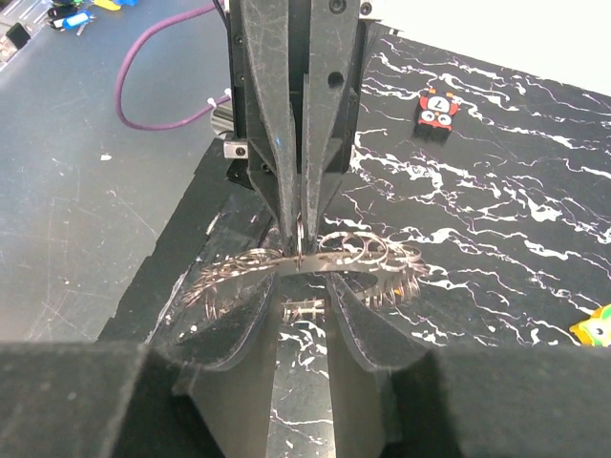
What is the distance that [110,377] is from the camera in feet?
0.104

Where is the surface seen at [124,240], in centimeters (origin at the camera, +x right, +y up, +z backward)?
(-22.7, -1.0, -46.6)

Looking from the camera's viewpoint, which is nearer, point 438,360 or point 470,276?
point 438,360

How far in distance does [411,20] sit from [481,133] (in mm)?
245

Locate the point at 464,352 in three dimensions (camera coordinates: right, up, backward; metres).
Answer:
(0.014, -0.011, -0.033)

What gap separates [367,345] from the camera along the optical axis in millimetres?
77

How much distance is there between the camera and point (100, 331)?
422mm

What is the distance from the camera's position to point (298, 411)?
0.389 metres

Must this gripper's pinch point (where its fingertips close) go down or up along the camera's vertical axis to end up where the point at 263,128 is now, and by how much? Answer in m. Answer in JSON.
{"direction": "up", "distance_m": 0.072}

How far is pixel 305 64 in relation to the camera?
0.189 meters

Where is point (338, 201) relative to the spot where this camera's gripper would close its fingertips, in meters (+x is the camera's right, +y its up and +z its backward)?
(0.043, 0.060, -0.337)

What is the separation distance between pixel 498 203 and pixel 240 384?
1.635ft

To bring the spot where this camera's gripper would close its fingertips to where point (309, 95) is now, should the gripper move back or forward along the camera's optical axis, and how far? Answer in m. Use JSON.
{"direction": "forward", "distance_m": 0.021}

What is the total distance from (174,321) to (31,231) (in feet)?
0.751

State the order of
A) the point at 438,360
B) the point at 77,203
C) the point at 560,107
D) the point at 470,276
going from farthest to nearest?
1. the point at 560,107
2. the point at 77,203
3. the point at 470,276
4. the point at 438,360

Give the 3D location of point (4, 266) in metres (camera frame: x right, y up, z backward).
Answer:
(-0.371, -0.042, -0.454)

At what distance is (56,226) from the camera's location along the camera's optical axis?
0.475m

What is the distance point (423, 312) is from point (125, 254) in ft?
1.196

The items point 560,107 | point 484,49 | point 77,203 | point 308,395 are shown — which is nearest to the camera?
point 308,395

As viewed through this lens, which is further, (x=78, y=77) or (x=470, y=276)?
(x=78, y=77)

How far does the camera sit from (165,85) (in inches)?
22.33

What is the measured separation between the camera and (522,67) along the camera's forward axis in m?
0.579

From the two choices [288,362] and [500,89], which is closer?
[288,362]

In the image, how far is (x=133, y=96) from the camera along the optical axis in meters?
0.560

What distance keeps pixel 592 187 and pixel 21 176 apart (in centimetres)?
77.2

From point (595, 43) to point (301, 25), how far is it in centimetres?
59.3

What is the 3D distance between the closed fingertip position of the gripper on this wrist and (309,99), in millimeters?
83
